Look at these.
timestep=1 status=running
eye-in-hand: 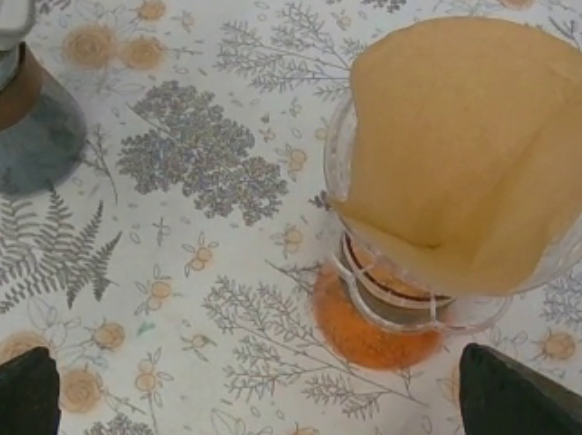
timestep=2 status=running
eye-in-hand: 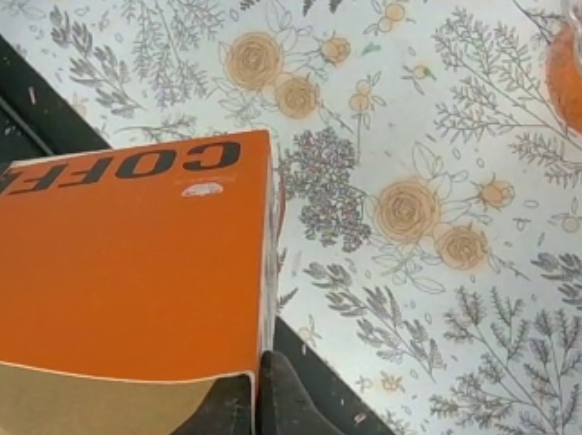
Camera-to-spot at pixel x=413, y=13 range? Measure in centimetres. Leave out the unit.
46.5

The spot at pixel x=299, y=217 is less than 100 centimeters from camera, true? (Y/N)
Y

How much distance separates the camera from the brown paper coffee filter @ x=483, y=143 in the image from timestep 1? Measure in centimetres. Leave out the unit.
29.9

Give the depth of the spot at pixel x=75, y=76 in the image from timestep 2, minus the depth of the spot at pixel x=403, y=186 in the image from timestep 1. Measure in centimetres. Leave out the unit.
27.1

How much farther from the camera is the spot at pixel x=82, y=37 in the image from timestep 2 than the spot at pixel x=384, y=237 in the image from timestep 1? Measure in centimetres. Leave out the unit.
28.6

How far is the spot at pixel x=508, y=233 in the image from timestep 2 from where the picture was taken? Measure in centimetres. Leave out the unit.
43.9

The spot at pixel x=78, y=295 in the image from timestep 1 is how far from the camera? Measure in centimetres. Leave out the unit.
45.6

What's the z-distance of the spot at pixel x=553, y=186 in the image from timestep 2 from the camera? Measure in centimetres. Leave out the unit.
43.4

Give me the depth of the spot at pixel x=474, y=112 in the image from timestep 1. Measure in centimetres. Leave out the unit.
29.3

